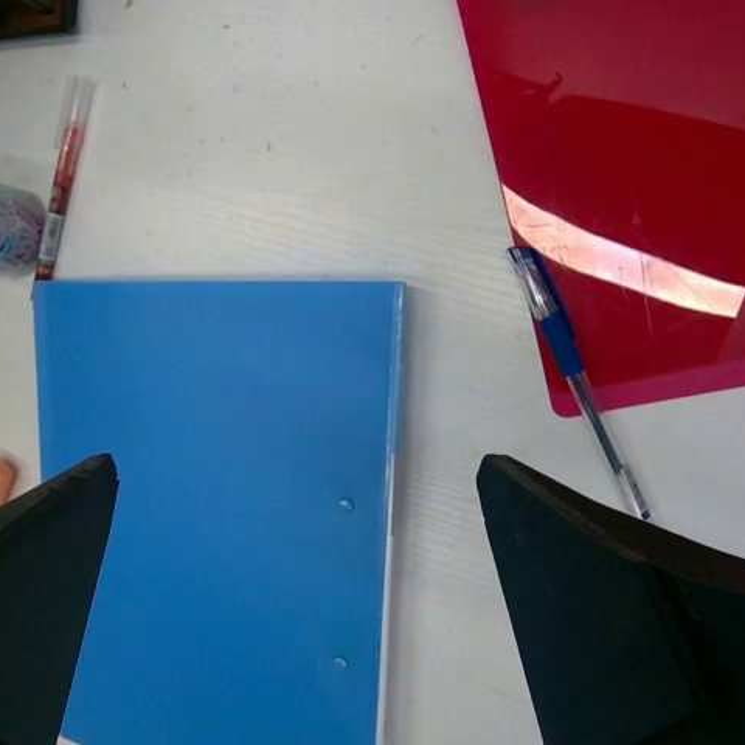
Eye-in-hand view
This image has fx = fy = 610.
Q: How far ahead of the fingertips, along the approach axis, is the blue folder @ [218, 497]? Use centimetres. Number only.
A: 10.1
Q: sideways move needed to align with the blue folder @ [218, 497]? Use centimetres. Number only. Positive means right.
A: -4.6
